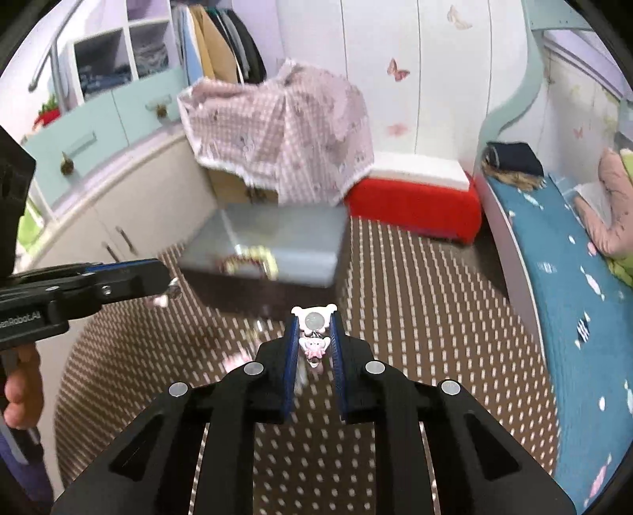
How far away does the surface at [271, 147] sit from the point where this was shot (centimeters)? Just the number.
69.2
Estimate how far from the lens the surface at [192, 138] is. Answer in centimeters. Just the number.
75.8
How far back from the lens is the surface at [204, 112] (centimeters)? Just the number.
70.7
Please report the distance between the lens and the surface at [271, 65]. Answer in centimeters. Just the number.
102.9
Depth order question: does the surface at [332, 255] come after the surface at [439, 125] going away from the camera?
No
Find the depth of the surface at [228, 103]. Answer in centimeters. Just the number.
66.6
